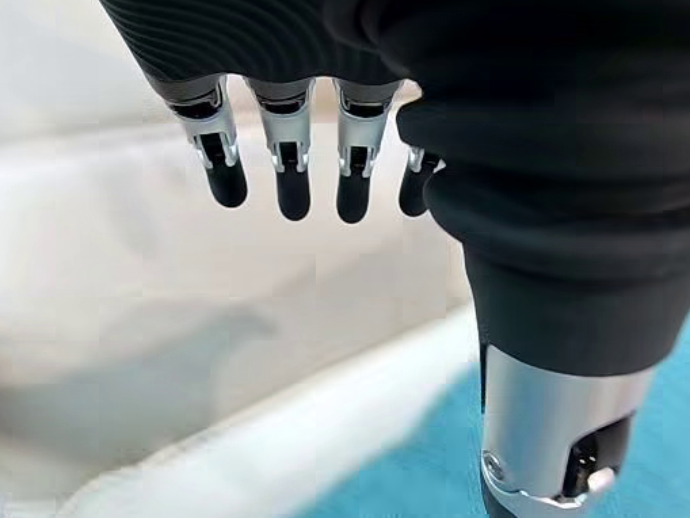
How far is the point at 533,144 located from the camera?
49 millimetres

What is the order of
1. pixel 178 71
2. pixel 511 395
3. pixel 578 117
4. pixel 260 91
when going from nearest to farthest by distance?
pixel 578 117 → pixel 511 395 → pixel 178 71 → pixel 260 91

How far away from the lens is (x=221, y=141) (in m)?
0.15

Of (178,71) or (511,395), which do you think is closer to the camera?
(511,395)

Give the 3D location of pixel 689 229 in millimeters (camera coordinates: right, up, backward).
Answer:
(38, 3, -50)

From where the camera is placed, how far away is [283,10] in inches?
2.88

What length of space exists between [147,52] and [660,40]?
83 millimetres

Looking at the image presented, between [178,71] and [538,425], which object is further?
[178,71]

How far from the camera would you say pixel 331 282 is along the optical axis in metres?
0.27

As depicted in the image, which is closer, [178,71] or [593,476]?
[593,476]

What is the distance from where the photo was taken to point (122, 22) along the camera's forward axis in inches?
3.15

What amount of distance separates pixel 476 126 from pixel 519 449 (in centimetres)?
5.1

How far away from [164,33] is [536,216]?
0.236 ft

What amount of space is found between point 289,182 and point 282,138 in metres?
0.02

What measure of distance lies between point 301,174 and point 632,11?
0.453ft

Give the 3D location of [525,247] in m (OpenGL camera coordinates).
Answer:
(0.022, 0.001, -0.054)

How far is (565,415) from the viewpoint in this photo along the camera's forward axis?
2.46 inches

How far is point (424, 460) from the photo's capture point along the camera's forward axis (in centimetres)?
20.3

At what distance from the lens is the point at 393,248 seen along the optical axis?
0.30 metres

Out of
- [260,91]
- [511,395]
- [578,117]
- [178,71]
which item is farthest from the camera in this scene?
[260,91]

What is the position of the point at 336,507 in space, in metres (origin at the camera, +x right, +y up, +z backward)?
(-0.004, -0.114, -0.184)

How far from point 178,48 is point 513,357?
3.23 inches

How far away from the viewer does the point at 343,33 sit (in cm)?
6.7
